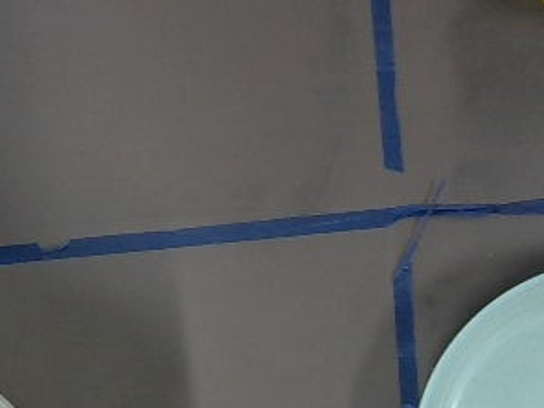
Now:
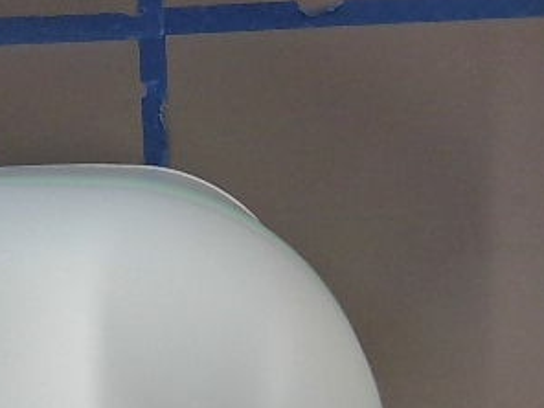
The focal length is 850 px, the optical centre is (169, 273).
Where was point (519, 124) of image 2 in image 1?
[200, 317]
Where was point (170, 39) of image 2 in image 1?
out of view
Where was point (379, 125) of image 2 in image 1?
[103, 324]
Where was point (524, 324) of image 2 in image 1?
out of view
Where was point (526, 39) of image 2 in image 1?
[198, 260]
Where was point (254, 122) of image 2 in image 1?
[15, 326]
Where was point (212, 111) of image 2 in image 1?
out of view
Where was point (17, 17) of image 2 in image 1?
out of view
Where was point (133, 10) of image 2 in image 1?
out of view
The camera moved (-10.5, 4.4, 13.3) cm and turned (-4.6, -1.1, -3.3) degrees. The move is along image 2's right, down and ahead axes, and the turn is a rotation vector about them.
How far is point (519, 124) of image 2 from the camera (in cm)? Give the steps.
In image 1: (200, 317)
Lens distortion: small
Corrected for the turn = (200, 317) rotated by (4.6, 1.1, 3.3) degrees = (216, 251)
Shift in x = 216 − 519 = -303 px
Pixels from centre = 216 − 169 = 47 px
Depth = (focal length × move right − pixels from centre × move ahead) / shift = (850 × (-10.5) − 47 × 13.3) / (-303) = (-8925 − 625.1) / (-303) = -9550.1 / (-303) = 31.5 cm
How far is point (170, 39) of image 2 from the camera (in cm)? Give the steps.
In image 1: out of view, so can't triangulate
Estimated depth ≈ 31.5 cm
